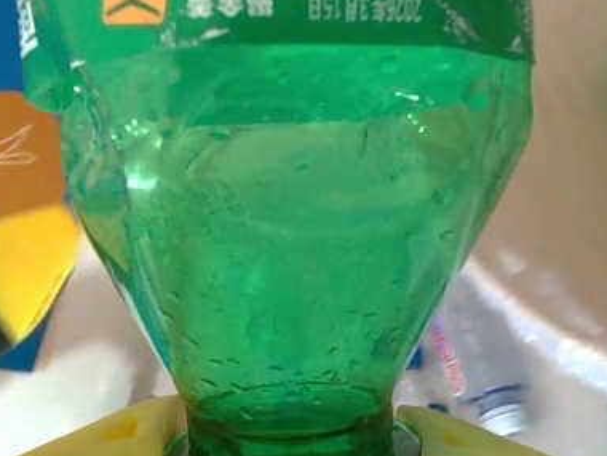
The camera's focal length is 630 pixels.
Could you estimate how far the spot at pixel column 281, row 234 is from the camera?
About 7.2 cm.
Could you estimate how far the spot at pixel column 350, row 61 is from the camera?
About 6.9 cm.
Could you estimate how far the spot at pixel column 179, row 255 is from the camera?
About 7.4 cm.
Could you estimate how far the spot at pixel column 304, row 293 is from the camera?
About 7.4 cm.
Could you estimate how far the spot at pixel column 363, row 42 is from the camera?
About 6.8 cm.
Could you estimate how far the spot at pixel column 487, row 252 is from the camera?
About 22.8 cm.
